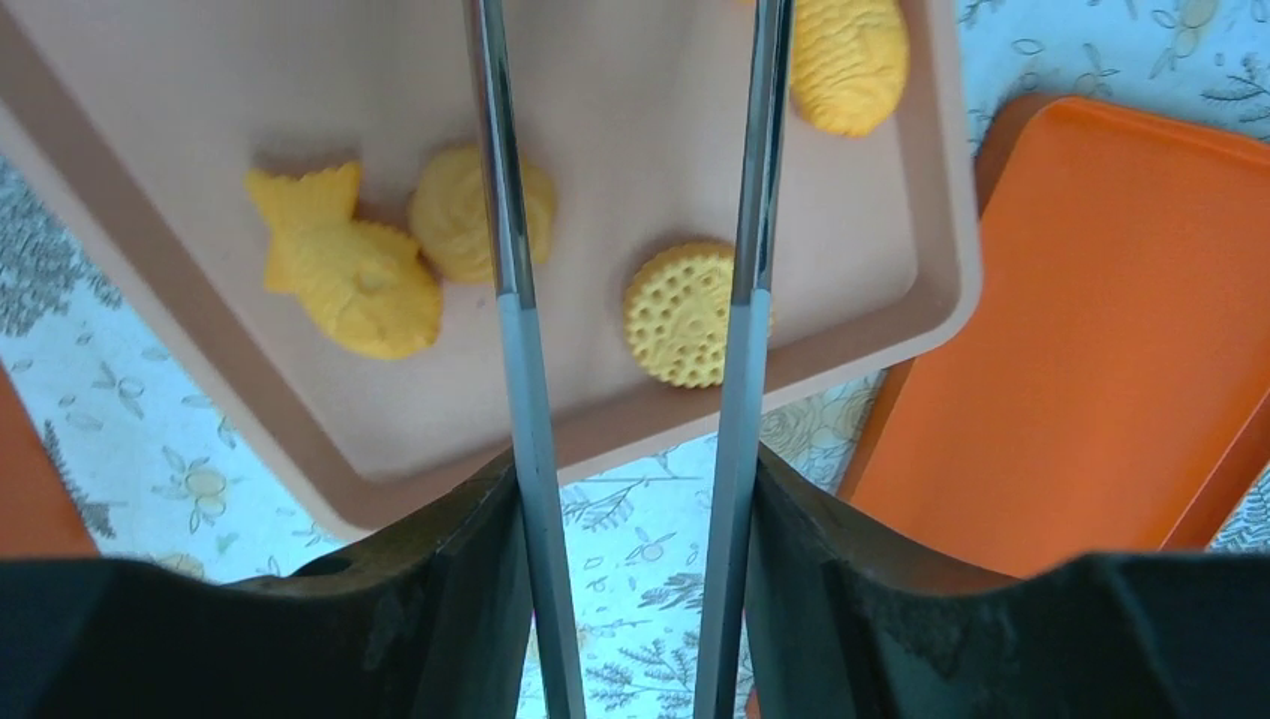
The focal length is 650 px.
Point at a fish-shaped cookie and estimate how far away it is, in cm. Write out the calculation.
Location: (342, 262)
Edge pixels: (274, 175), (407, 354)
Apparent size = sqrt((407 - 274)^2 + (354 - 175)^2) = 223 px
Real size: about 5.8 cm
Distance from the camera = focal length * real size / apparent size = 650 * 5.8 / 223 = 16.9 cm
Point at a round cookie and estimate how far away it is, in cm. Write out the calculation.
Location: (680, 285)
Edge pixels: (669, 382), (682, 247)
Apparent size = sqrt((682 - 669)^2 + (382 - 247)^2) = 136 px
Real size: about 4.4 cm
Distance from the camera = focal length * real size / apparent size = 650 * 4.4 / 136 = 21.0 cm
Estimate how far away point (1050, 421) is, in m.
0.28
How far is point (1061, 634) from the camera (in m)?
0.04
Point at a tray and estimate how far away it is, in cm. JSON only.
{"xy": [165, 93], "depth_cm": 16.4}
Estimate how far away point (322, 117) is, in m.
0.17
